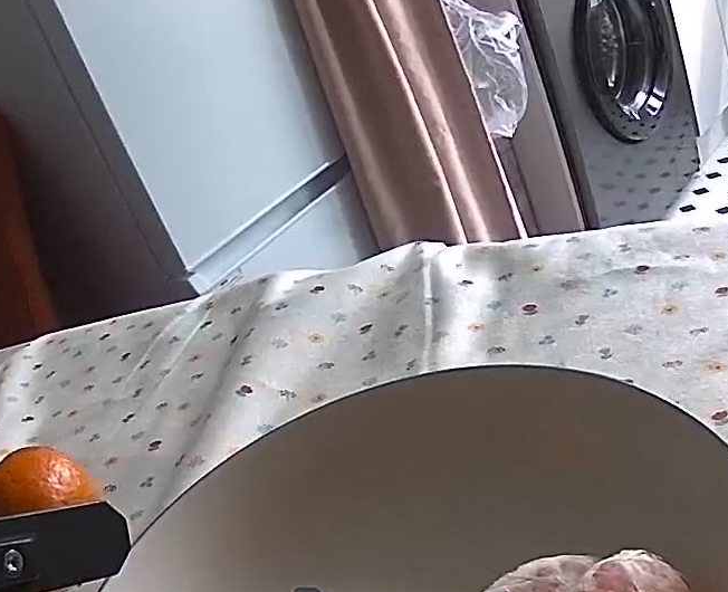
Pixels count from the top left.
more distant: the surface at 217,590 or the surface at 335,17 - the surface at 335,17
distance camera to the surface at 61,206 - 1.117 metres
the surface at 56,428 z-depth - 0.453 metres
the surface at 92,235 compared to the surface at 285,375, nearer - the surface at 285,375
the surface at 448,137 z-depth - 1.276 metres
